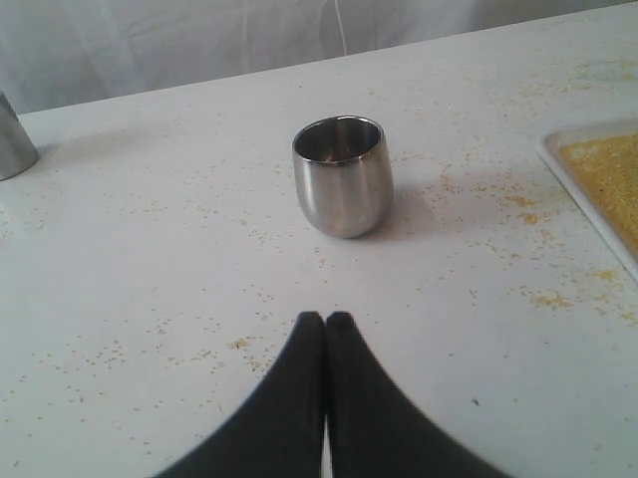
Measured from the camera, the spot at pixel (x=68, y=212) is 19 in away.
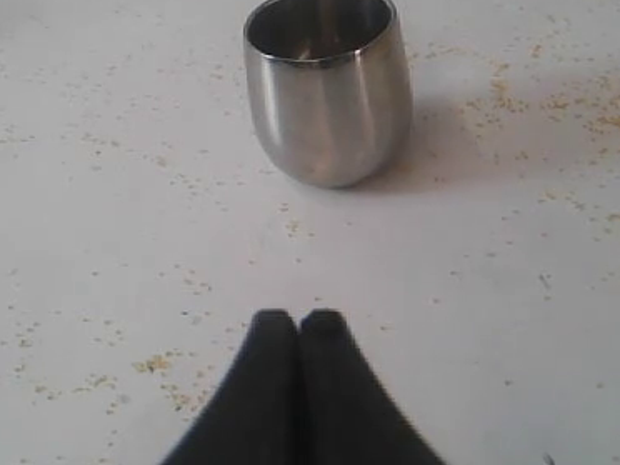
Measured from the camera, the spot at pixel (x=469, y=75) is 17 in away.
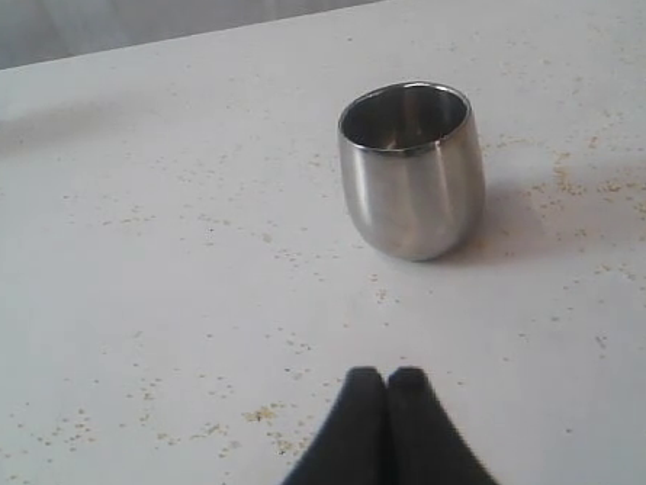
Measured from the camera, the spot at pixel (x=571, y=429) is 11 in away.
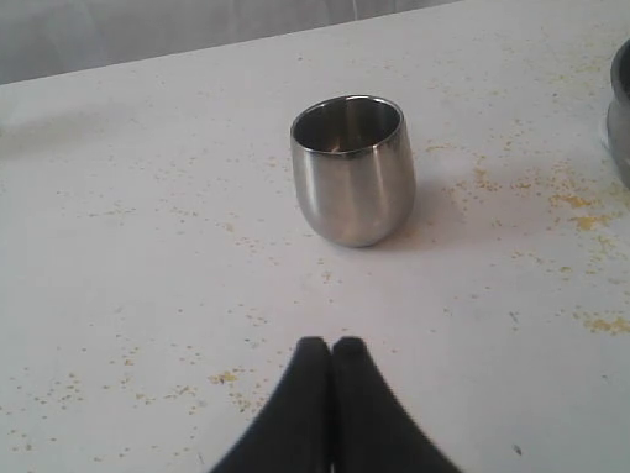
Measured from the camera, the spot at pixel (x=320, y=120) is 15 in away.
